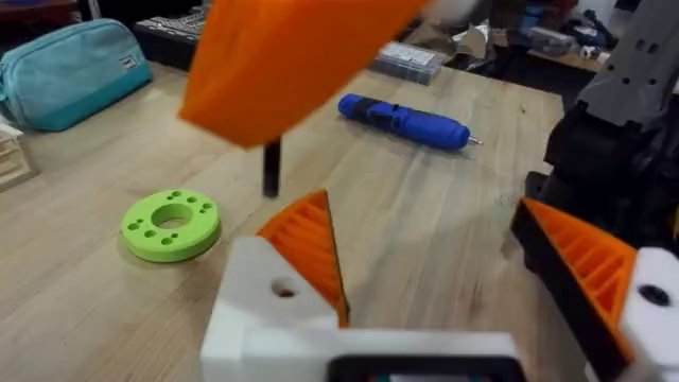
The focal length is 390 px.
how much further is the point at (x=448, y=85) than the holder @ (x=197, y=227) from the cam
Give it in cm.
43.6 centimetres
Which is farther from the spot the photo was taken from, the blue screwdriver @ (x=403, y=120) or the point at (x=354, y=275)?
the blue screwdriver @ (x=403, y=120)
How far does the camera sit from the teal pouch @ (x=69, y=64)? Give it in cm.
50.8 centimetres
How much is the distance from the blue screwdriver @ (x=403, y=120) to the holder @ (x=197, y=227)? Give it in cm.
33.9 centimetres
